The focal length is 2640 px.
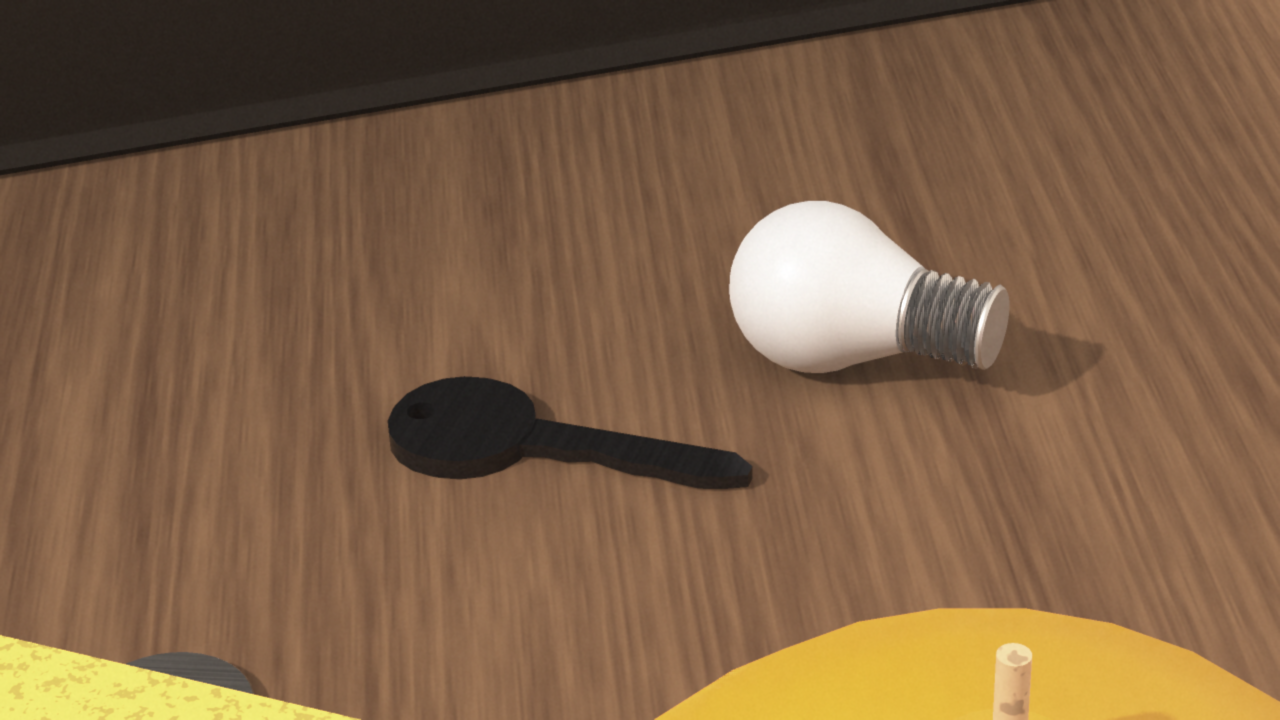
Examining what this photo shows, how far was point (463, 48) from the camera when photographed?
1.420ft

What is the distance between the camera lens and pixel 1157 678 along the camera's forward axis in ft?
0.66

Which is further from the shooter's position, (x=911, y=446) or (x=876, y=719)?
(x=911, y=446)

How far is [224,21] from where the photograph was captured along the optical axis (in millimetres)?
413

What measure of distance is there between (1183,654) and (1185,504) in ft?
0.44

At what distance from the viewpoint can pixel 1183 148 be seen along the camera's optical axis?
419 mm

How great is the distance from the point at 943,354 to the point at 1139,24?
0.402 feet

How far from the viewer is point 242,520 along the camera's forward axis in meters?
0.35

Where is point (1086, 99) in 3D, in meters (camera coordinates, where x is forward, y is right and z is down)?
(0.433, 0.073, -0.043)

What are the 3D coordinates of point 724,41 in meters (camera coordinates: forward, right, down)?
(0.448, 0.014, -0.054)

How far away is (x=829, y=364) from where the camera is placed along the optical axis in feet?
1.18

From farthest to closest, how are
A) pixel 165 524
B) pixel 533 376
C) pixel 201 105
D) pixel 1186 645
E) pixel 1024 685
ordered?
pixel 201 105
pixel 533 376
pixel 165 524
pixel 1186 645
pixel 1024 685

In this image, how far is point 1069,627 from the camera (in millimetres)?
211

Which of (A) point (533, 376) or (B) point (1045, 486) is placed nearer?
(B) point (1045, 486)

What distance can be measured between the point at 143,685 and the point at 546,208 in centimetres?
14.9

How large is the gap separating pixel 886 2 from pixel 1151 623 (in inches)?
6.41

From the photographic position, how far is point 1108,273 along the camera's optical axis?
38.9cm
